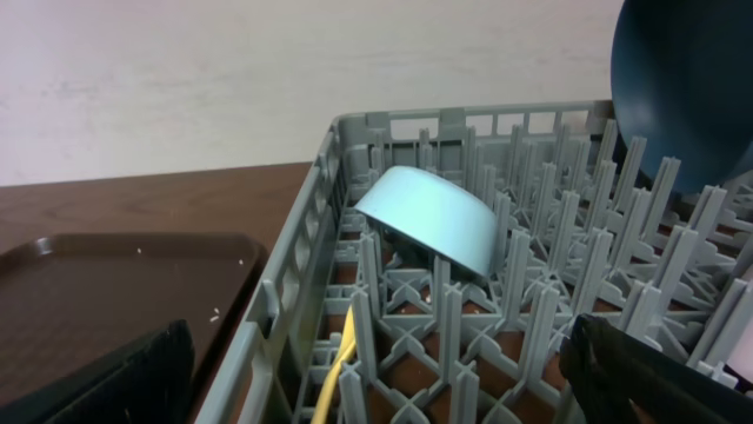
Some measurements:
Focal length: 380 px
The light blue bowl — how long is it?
9.7 centimetres.

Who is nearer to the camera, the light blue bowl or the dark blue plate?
The light blue bowl.

